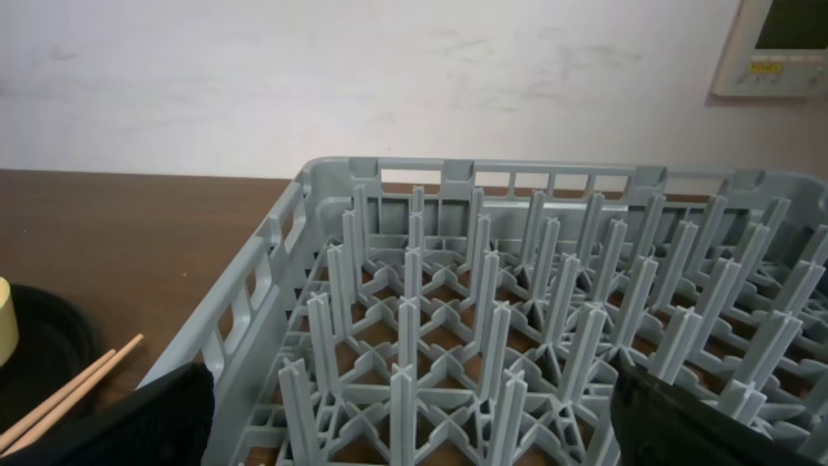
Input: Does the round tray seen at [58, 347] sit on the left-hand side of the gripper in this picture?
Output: yes
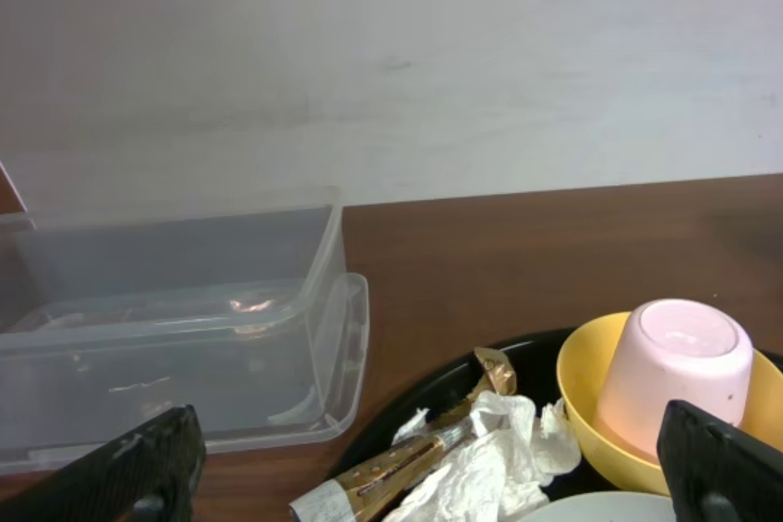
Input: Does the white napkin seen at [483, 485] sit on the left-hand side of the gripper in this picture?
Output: no
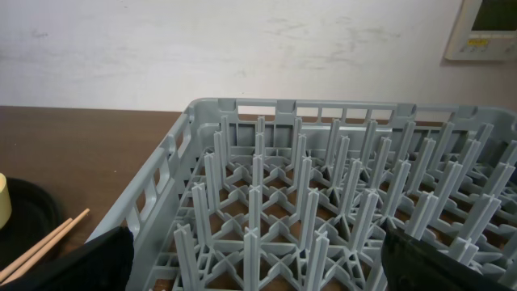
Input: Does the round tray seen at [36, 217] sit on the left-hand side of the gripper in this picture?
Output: yes
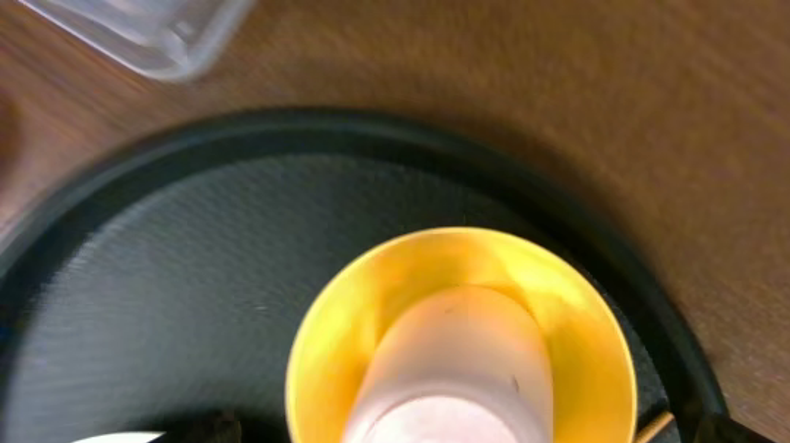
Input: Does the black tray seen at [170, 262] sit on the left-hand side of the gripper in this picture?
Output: yes
